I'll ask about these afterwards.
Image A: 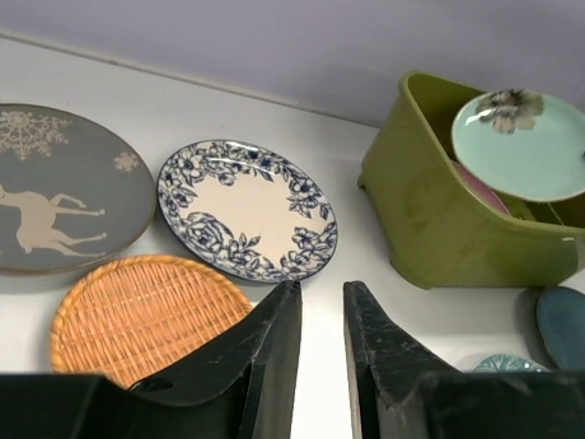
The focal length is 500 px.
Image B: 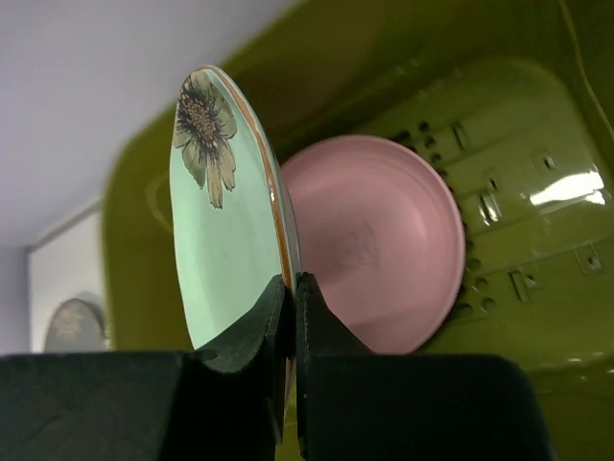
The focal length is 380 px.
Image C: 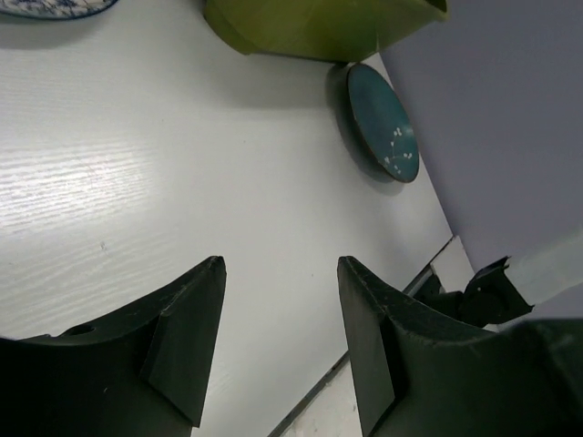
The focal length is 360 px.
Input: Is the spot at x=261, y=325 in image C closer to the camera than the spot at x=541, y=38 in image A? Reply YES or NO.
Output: YES
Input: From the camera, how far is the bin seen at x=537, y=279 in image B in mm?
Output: 261 mm
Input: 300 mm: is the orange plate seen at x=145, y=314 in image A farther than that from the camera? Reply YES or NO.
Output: YES
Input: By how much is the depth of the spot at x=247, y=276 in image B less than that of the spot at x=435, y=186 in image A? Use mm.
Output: 348 mm
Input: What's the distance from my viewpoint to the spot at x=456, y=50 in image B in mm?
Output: 279 mm
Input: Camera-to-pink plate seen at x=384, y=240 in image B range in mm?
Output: 313 mm
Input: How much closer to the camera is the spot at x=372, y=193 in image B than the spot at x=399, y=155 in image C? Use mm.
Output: 298 mm
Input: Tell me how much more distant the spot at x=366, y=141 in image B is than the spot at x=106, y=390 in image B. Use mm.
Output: 286 mm
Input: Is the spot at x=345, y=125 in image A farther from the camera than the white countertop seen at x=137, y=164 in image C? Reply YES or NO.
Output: YES
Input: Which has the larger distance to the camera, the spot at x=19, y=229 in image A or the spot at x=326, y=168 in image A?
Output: The spot at x=326, y=168 in image A
